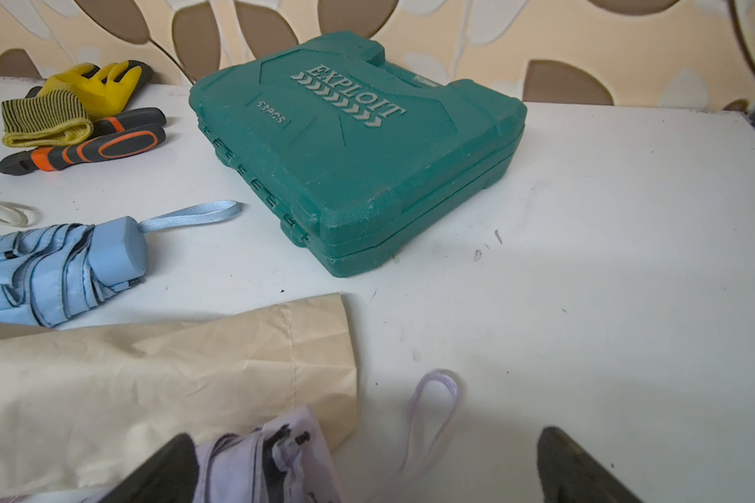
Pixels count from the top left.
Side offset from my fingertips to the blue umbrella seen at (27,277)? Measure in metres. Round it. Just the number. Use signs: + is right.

-0.21

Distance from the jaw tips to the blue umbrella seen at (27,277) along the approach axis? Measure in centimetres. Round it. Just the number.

12

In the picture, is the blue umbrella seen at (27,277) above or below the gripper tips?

above

